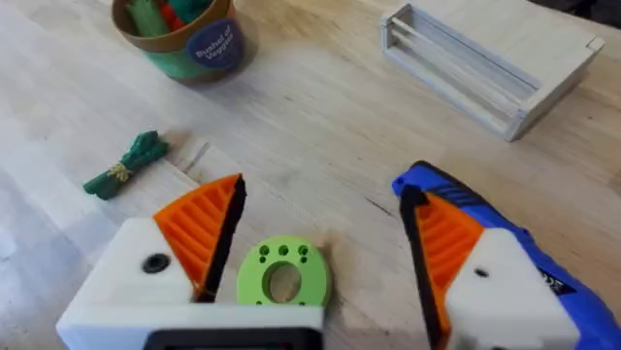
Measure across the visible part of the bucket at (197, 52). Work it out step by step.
Real size ≈ 12.9 cm
Edge pixels: (129, 40), (243, 40)
Apparent size = 243 − 129 = 114 px
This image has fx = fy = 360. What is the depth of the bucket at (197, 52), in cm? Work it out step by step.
Distance from the camera = focal length × real size / apparent size = 360 × 12.9 / 114 = 40.7 cm
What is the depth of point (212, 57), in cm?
42.6
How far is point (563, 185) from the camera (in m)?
0.332
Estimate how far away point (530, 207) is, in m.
0.330
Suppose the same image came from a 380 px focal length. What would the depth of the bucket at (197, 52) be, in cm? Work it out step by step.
Distance from the camera = focal length × real size / apparent size = 380 × 12.9 / 114 = 43.0 cm
